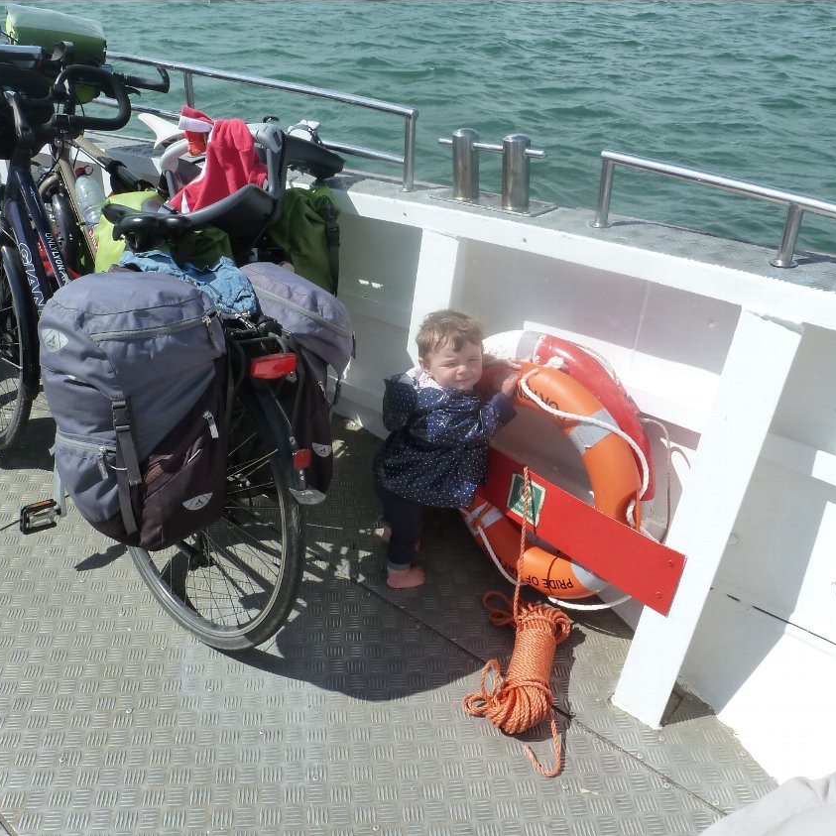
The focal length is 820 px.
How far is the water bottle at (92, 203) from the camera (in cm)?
253.9
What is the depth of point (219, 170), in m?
2.350
